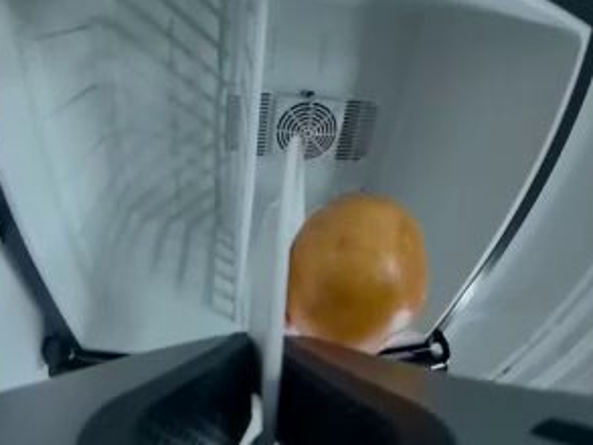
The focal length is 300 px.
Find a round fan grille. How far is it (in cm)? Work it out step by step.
Position in the image: (310, 120)
Endpoints: (276, 130), (336, 130)
Apparent size = 336 - 276 = 60 px
Actual size ~ 8.2 cm
Distance from the camera = focal length * actual size / apparent size = 300 * 8.2 / 60 = 41.0 cm
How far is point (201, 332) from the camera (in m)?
0.326
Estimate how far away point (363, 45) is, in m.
0.345
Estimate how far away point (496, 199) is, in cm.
24.4
